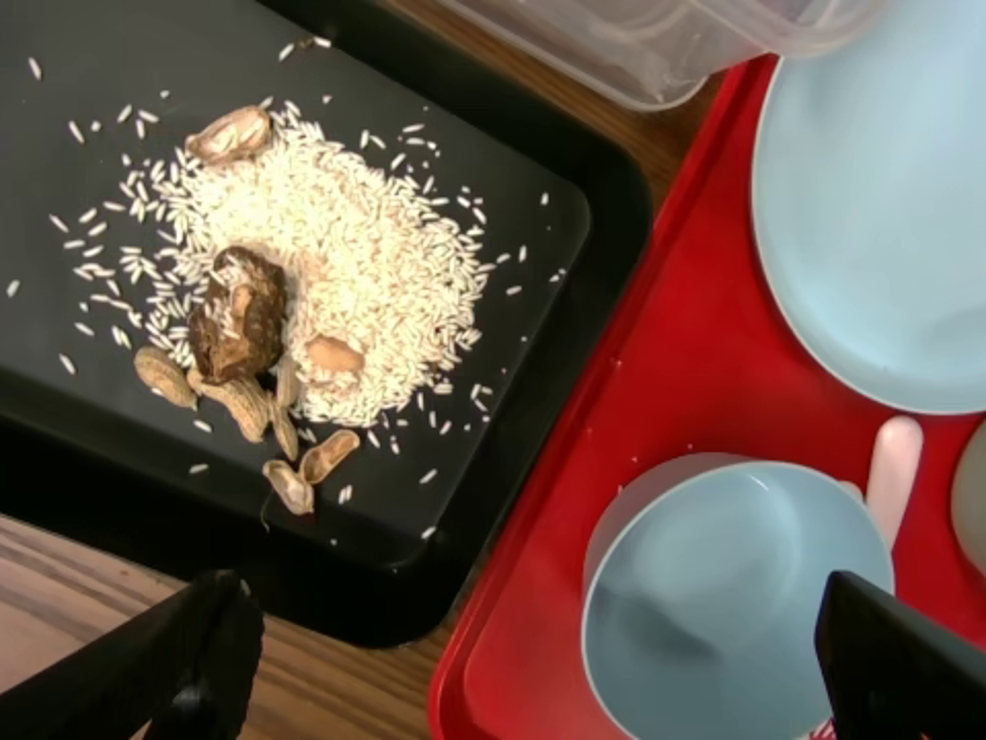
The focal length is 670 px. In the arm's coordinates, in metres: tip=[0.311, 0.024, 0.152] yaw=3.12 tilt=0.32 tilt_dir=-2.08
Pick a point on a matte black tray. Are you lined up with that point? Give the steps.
Matte black tray: pixel (5, 309)
Spot straight below the gripper: (471, 388)
Gap right in the picture ≈ -0.157 m
Gap up in the picture ≈ 0.031 m
Picture right, in the arm's axes = (cos(yaw), sin(yaw)) = (cos(3.12), sin(3.12)) = (-1.000, 0.022)
Picture up, in the arm's axes = (-sin(yaw), cos(yaw)) = (-0.022, -1.000)
Move = gap right × picture right + gap up × picture up = -0.157 × (-1.000, 0.022) + 0.031 × (-0.022, -1.000) = (0.156, -0.034) m
New position = tip + move = (0.311, 0.024) + (0.156, -0.034) = (0.467, -0.010) m
Length of the move = √(0.156² + (-0.034)²) = 0.160 m
Lined up (within 0.02 m)? 0.160 ≥ 0.02, so no
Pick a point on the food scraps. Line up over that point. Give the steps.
Food scraps: pixel (292, 288)
Spot straight below the gripper: (471, 388)
Gap right in the picture ≈ -0.061 m
Gap up in the picture ≈ 0.039 m
Picture right, in the arm's axes = (cos(yaw), sin(yaw)) = (cos(3.12), sin(3.12)) = (-1.000, 0.022)
Picture up, in the arm's axes = (-sin(yaw), cos(yaw)) = (-0.022, -1.000)
Move = gap right × picture right + gap up × picture up = -0.061 × (-1.000, 0.022) + 0.039 × (-0.022, -1.000) = (0.060, -0.040) m
New position = tip + move = (0.311, 0.024) + (0.060, -0.040) = (0.371, -0.016) m
Length of the move = √(0.060² + (-0.040)²) = 0.072 m
Lined up before moving (within 0.02 m)? 0.072 ≥ 0.02, so no
